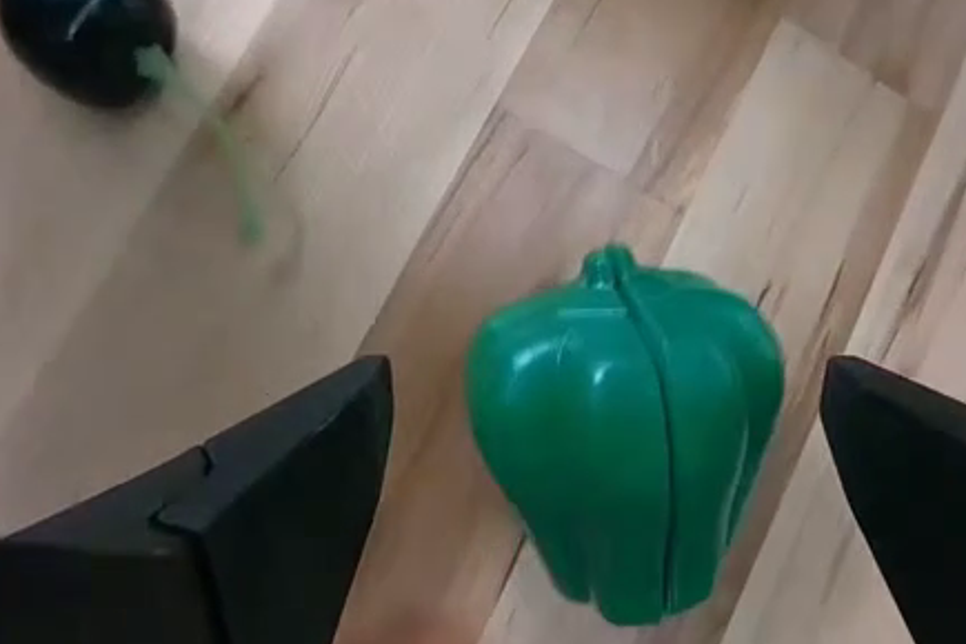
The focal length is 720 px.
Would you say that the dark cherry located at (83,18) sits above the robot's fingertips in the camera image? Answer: Yes.
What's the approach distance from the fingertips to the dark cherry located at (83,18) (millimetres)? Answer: For the fingertips to be even with the dark cherry located at (83,18), the arm must advance 18 mm.
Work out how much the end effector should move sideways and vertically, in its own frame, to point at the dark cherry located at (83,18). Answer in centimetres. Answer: In the tool frame, pointing the fingers straight at the dark cherry located at (83,18) calls for a shift of 8 cm left and 5 cm up.
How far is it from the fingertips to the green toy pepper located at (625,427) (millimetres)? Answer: The distance from the fingertips to the green toy pepper located at (625,427) is 13 mm.
